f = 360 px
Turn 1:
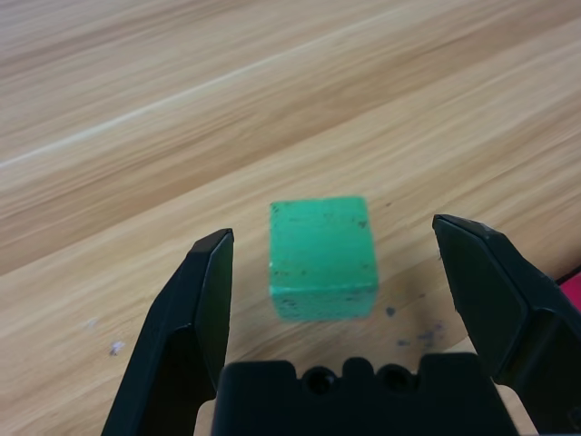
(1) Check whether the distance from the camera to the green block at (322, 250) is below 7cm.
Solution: No.
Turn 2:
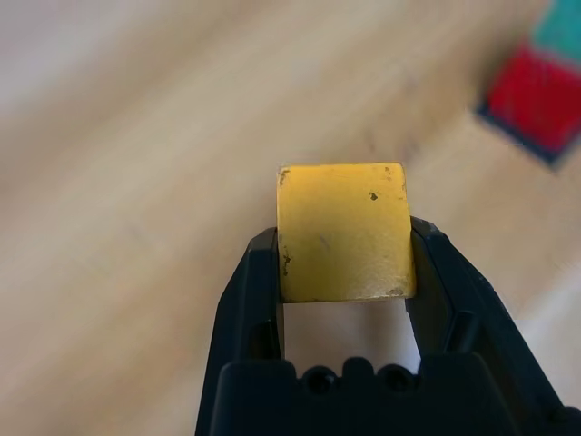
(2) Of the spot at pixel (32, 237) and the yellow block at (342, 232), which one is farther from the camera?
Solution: The spot at pixel (32, 237).
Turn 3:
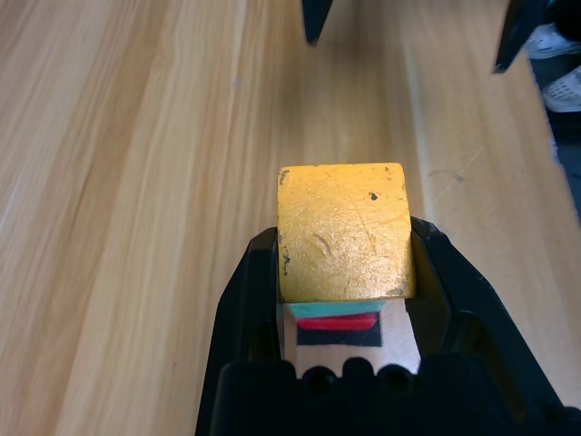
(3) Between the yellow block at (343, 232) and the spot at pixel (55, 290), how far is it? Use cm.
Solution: 22.7cm.
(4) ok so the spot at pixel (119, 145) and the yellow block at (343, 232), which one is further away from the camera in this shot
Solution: The spot at pixel (119, 145).
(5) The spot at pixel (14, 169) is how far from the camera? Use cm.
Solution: 28.5cm.
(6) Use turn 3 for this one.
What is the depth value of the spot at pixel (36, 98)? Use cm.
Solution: 31.4cm.
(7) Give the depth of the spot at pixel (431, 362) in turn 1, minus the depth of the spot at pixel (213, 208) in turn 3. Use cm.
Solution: -19.0cm.
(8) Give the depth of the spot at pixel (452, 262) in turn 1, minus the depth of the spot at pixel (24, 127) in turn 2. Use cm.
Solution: -12.0cm.
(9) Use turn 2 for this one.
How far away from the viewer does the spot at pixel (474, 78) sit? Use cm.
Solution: 20.0cm.
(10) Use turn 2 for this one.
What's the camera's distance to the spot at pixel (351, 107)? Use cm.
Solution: 20.3cm.
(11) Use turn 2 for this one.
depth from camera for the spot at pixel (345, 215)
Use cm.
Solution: 10.2cm.
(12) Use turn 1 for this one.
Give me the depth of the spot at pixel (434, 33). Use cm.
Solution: 26.8cm.
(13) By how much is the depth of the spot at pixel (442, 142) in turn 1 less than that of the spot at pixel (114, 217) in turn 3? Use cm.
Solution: 4.6cm.
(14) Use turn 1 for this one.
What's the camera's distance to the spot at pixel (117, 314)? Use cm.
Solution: 17.1cm.
